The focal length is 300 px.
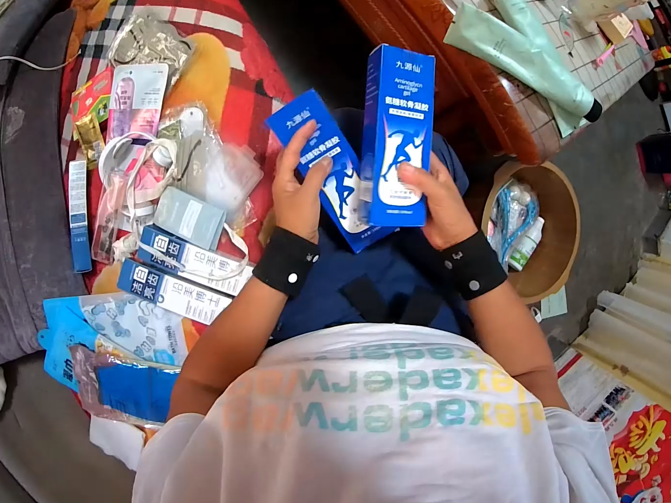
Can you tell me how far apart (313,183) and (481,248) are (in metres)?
0.19

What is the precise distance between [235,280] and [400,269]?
222 millimetres

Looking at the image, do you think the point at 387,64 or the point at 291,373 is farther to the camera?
the point at 387,64

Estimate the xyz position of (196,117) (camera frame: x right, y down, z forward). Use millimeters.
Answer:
(-203, -192, 367)

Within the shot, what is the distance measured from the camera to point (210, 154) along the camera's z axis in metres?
0.38

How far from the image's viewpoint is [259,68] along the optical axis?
38.7 centimetres

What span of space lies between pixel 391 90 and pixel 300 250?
7.27 inches

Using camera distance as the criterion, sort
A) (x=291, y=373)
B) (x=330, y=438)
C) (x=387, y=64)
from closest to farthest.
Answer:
1. (x=330, y=438)
2. (x=291, y=373)
3. (x=387, y=64)

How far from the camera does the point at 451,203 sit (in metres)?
0.28

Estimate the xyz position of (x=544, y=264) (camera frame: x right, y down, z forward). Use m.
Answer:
(0.653, 0.042, 0.773)

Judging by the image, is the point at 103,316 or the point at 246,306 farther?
the point at 103,316

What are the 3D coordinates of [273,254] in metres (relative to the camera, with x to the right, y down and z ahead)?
(-0.063, 0.003, 0.300)

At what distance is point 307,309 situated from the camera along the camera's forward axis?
347 millimetres

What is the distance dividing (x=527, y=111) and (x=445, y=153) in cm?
15.0

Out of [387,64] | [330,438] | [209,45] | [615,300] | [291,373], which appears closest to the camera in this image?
[330,438]

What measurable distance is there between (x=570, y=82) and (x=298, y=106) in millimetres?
386

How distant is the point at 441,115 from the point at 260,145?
1.201 ft

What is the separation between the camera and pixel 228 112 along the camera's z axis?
388mm

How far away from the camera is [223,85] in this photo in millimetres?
373

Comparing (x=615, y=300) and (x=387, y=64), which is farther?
(x=615, y=300)

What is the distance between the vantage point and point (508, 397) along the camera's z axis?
6.61 inches

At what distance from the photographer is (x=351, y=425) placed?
167 millimetres

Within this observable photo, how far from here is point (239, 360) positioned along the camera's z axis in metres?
0.28
